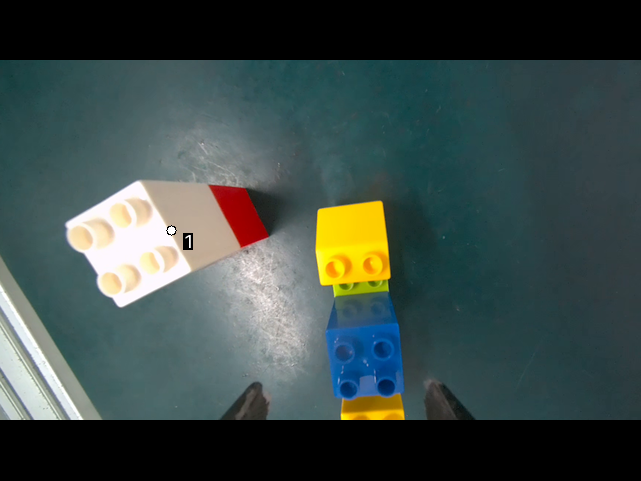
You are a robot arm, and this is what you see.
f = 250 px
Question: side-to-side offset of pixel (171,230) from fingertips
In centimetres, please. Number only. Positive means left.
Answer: +6.0

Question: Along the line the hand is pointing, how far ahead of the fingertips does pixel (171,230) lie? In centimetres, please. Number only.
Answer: 1.5

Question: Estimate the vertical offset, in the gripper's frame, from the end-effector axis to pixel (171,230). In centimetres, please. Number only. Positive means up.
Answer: +5.9

